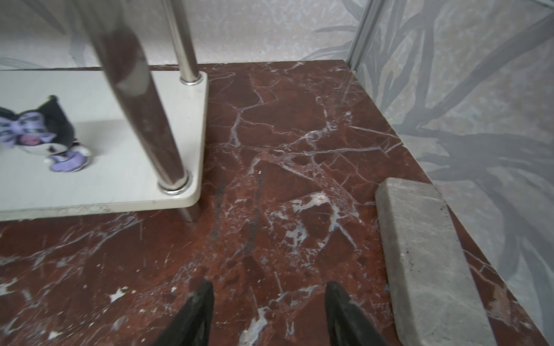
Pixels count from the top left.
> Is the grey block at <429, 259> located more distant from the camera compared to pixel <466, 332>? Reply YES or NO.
YES
